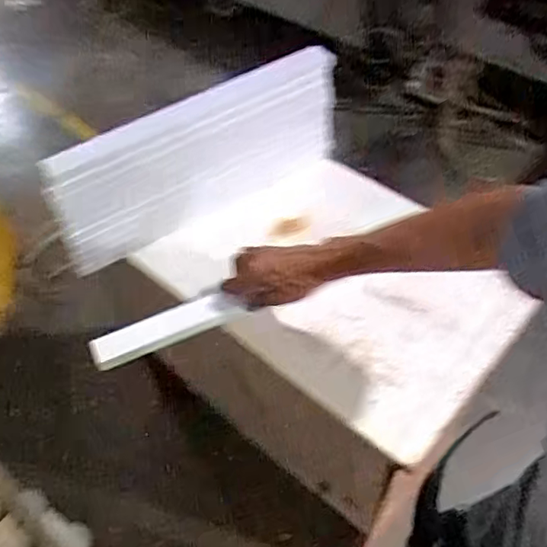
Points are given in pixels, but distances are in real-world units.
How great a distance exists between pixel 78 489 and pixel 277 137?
703mm

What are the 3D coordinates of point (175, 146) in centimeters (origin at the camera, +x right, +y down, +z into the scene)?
(-13.8, -17.9, 81.1)

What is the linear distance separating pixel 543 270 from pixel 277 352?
40.7 centimetres

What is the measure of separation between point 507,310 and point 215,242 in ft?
1.542

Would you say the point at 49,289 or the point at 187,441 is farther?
the point at 187,441

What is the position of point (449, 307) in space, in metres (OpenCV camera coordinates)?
(0.239, 0.046, 0.783)

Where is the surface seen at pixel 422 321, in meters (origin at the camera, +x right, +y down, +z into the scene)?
(0.201, 0.065, 0.777)

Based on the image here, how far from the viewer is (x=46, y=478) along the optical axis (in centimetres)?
98.0

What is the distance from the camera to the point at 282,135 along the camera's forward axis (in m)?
0.906

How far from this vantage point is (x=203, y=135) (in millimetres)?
824

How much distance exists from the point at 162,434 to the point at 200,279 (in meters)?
0.299

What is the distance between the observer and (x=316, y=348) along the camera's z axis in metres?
0.759

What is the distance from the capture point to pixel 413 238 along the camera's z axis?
611 mm

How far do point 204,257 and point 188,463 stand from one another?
16.82 inches

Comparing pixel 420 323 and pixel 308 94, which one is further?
pixel 308 94

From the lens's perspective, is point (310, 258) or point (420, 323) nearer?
point (310, 258)

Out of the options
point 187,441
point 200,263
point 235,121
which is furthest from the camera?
point 187,441

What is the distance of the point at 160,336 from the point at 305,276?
20.0cm

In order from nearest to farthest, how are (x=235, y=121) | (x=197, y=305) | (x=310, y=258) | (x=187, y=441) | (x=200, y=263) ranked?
1. (x=310, y=258)
2. (x=197, y=305)
3. (x=235, y=121)
4. (x=200, y=263)
5. (x=187, y=441)

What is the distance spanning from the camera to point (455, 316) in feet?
2.537

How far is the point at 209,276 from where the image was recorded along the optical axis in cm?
99.8

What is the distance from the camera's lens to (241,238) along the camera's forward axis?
3.276 ft

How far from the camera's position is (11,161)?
2397mm
